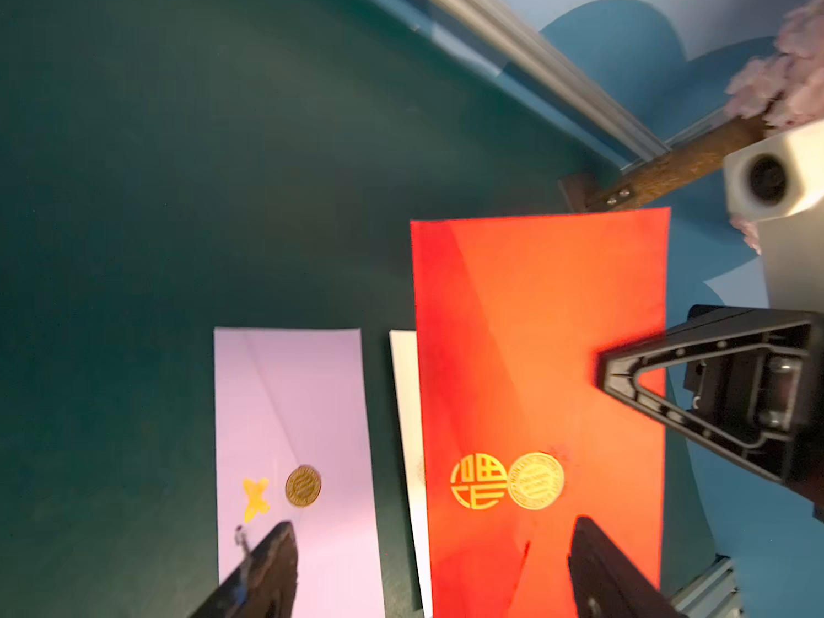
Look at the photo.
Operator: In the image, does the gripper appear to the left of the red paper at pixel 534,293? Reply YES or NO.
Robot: YES
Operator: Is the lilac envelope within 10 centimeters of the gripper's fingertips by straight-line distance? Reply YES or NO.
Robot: NO
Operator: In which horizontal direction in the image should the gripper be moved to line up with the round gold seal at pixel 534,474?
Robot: right
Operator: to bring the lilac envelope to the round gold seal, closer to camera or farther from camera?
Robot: closer
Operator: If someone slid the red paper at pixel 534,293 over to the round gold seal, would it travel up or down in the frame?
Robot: down
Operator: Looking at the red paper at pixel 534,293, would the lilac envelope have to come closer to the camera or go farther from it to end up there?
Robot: closer
